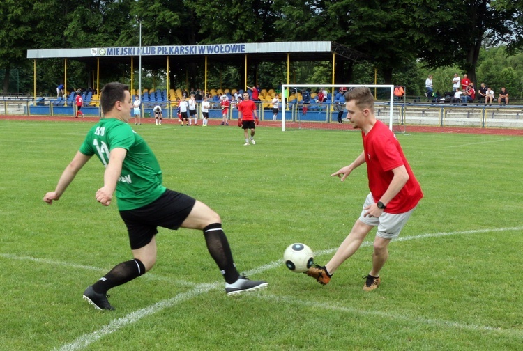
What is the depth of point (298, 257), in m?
5.340
